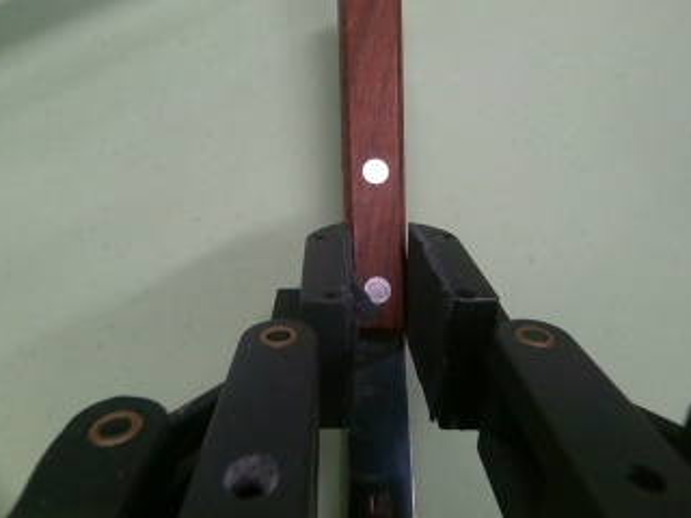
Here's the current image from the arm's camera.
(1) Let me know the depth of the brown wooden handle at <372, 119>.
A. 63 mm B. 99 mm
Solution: B
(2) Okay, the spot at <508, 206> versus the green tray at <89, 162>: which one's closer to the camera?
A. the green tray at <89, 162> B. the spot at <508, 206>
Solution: A
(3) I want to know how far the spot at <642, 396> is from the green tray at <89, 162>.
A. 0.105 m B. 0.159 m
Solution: B
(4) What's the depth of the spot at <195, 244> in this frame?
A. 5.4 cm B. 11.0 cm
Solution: B
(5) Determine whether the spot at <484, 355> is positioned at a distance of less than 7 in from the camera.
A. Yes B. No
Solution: A
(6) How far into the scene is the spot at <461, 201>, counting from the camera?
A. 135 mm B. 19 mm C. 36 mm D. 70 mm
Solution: A
